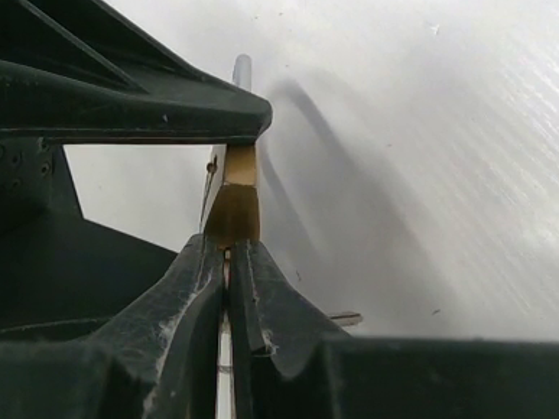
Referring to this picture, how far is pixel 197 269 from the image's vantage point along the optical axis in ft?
0.364

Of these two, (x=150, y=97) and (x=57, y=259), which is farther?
(x=57, y=259)

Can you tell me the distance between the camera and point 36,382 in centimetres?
3.1

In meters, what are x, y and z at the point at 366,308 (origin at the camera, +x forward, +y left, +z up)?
(0.215, -0.032, -0.037)

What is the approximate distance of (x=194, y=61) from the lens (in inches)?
11.78

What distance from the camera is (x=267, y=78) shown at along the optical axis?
25.8 centimetres

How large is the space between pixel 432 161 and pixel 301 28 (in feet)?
0.293

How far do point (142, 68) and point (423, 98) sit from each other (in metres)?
0.100

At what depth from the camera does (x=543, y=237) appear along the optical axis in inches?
6.77

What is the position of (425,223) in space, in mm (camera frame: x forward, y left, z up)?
(199, -50, -5)

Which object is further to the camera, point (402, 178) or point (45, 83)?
point (402, 178)

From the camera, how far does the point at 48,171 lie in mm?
196

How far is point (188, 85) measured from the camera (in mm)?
157

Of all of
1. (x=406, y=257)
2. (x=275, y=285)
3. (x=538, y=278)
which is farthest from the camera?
(x=406, y=257)

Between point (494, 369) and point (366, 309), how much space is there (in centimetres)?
18.5

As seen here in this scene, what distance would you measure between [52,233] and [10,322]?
4.4 cm

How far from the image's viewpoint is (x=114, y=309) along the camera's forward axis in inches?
6.68

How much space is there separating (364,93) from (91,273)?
0.398ft

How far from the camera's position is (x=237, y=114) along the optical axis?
0.490 ft

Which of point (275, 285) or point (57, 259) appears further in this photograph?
point (57, 259)

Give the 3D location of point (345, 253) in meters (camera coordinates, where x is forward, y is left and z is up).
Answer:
(0.222, -0.026, -0.017)

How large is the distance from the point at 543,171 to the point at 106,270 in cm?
13.9

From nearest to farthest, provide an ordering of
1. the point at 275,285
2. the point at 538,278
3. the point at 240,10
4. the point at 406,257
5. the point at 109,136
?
the point at 275,285 → the point at 109,136 → the point at 538,278 → the point at 406,257 → the point at 240,10
